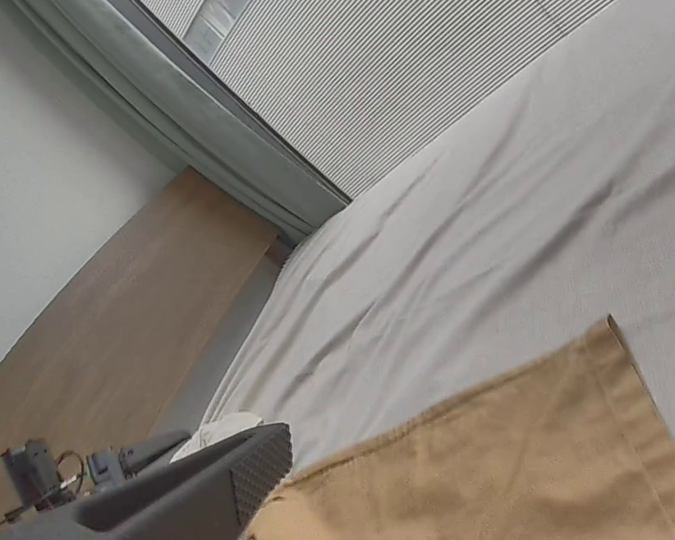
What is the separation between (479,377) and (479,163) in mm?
440

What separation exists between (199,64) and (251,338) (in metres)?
0.900

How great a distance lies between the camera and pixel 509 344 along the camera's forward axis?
336 mm

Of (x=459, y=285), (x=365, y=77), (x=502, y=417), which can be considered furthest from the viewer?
(x=365, y=77)

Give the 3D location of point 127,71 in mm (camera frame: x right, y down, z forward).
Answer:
(-685, -577, 1250)

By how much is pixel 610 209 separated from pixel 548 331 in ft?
0.418

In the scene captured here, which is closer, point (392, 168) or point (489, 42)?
point (489, 42)

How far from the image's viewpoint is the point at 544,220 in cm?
39.5

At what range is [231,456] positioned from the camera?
3.33 inches

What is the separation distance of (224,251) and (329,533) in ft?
3.684

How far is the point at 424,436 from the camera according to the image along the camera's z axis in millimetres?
361

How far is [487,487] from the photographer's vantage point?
0.874 feet

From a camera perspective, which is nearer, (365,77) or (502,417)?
(502,417)

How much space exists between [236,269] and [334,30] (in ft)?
2.557

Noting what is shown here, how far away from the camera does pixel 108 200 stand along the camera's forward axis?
1.344m

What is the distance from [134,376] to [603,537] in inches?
44.69

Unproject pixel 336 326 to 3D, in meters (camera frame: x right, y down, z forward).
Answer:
(-0.003, 0.092, 0.719)

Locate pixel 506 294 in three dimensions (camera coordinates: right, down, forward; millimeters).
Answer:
(156, 25, 379)

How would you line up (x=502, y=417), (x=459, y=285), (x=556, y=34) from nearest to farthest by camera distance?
1. (x=502, y=417)
2. (x=459, y=285)
3. (x=556, y=34)

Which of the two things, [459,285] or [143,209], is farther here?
[143,209]

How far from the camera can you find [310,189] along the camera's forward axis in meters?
1.413

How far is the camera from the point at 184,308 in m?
1.256

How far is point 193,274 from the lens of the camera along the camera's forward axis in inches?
51.90
